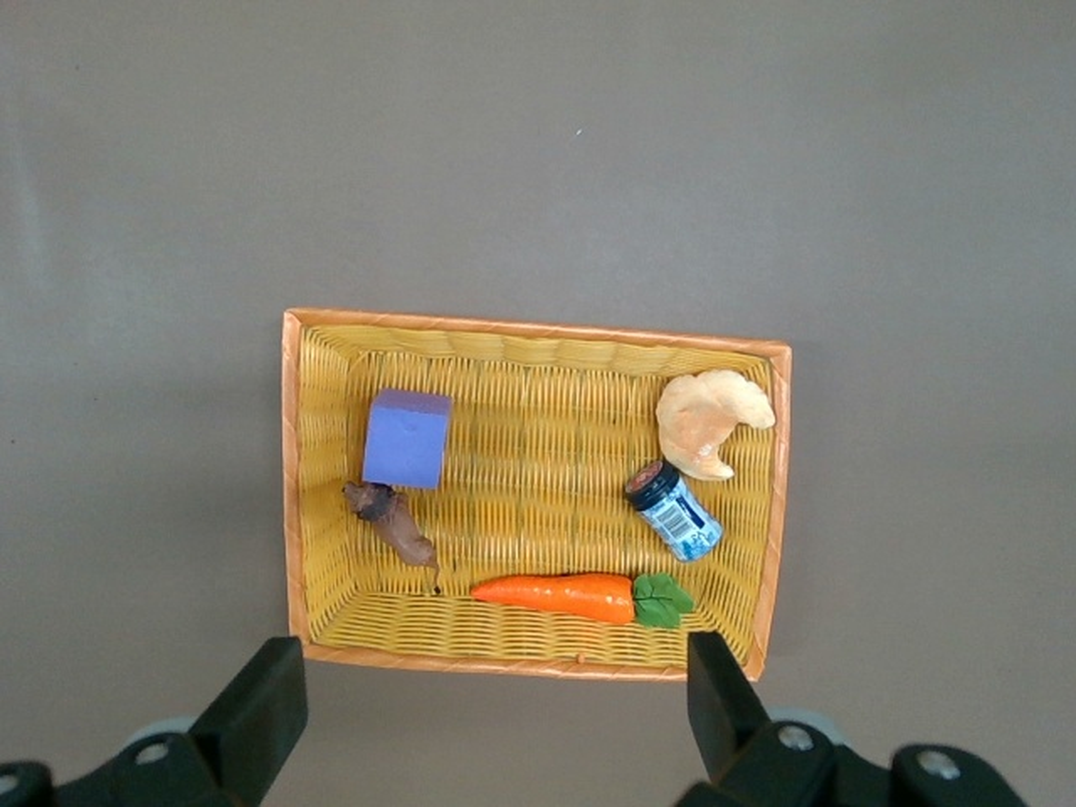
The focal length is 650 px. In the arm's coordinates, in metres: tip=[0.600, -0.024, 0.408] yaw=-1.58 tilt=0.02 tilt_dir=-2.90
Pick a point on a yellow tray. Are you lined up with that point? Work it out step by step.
Yellow tray: pixel (550, 429)
Going straight down, the gripper lands at: (522, 413)
Gap right in the picture ≈ 0.024 m
Gap up in the picture ≈ -0.014 m
Picture right, in the arm's axes = (cos(yaw), sin(yaw)) = (cos(-1.58), sin(-1.58)) = (-0.009, -1.000)
Picture up, in the arm's axes = (-sin(yaw), cos(yaw)) = (1.000, -0.009)
Move = gap right × picture right + gap up × picture up = 0.024 × (-0.009, -1.000) + (-0.014) × (1.000, -0.009) = (-0.014, -0.024) m
Goal = tip + move = (0.600, -0.024) + (-0.014, -0.024) = (0.586, -0.048) m
Length of the move = √((-0.014)² + (-0.024)²) = 0.028 m
Lined up (within 0.02 m)? 0.028 ≥ 0.02, so no
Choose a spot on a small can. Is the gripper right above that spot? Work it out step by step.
Small can: pixel (656, 491)
Going straight down, the gripper lands at: (522, 413)
Gap right in the picture ≈ 0.110 m
Gap up in the picture ≈ -0.061 m
Picture right, in the arm's axes = (cos(yaw), sin(yaw)) = (cos(-1.58), sin(-1.58)) = (-0.009, -1.000)
Picture up, in the arm's axes = (-sin(yaw), cos(yaw)) = (1.000, -0.009)
Move = gap right × picture right + gap up × picture up = 0.110 × (-0.009, -1.000) + (-0.061) × (1.000, -0.009) = (-0.062, -0.109) m
Goal = tip + move = (0.600, -0.024) + (-0.062, -0.109) = (0.538, -0.133) m
Length of the move = √((-0.062)² + (-0.109)²) = 0.125 m
Lined up (within 0.02 m)? 0.125 ≥ 0.02, so no
